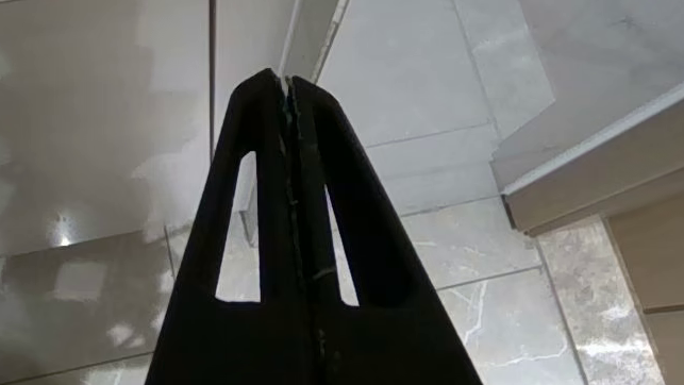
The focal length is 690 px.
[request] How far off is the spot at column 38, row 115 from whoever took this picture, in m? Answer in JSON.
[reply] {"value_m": 0.458}
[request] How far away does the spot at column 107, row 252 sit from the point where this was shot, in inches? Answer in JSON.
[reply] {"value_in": 43.3}
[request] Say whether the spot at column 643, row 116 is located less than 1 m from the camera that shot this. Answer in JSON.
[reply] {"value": true}
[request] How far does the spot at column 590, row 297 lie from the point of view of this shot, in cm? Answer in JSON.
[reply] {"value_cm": 124.9}
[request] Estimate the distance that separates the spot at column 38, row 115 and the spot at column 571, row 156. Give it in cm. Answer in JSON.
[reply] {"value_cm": 73.4}
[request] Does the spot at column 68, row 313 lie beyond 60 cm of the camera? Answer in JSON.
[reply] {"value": true}
